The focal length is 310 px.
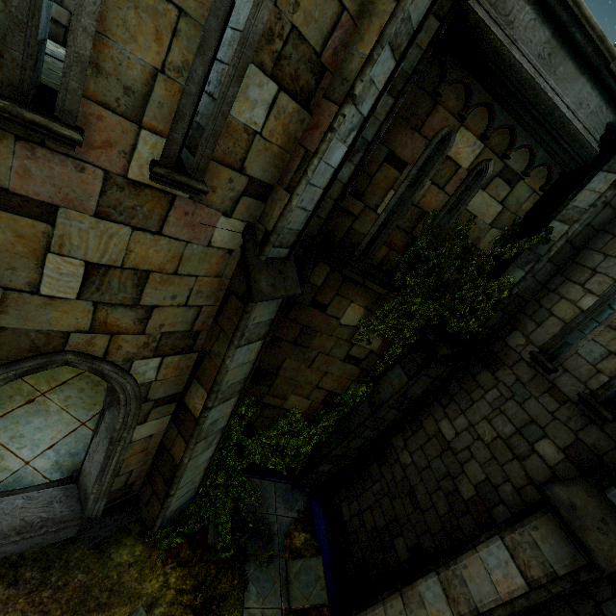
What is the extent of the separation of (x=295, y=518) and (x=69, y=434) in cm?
533

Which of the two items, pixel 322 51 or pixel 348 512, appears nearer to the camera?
pixel 322 51

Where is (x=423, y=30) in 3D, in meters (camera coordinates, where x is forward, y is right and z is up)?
(3.88, 1.46, 3.50)

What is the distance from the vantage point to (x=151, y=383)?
437 centimetres

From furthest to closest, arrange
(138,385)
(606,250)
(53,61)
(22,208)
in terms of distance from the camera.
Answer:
(53,61)
(606,250)
(138,385)
(22,208)

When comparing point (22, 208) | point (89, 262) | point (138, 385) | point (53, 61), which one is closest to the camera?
point (22, 208)

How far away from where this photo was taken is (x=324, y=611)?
602 cm

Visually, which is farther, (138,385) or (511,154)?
(511,154)

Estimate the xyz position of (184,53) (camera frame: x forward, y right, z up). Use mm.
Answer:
(2365, -950, 1955)

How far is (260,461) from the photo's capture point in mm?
7770

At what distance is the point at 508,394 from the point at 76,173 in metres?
6.74

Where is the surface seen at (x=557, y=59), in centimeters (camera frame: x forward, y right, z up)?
(456, 370, 368)

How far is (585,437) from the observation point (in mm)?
4383

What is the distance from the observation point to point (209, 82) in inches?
109

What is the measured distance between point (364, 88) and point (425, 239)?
9.87ft

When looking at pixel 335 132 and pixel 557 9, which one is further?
pixel 557 9

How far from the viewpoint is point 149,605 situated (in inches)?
200

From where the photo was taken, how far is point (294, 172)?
355cm

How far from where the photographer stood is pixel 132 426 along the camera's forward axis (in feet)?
14.7

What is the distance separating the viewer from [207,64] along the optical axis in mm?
2486

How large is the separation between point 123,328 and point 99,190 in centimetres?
158

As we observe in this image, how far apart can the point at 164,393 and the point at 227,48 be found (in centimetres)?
434

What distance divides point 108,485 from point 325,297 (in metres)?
4.88
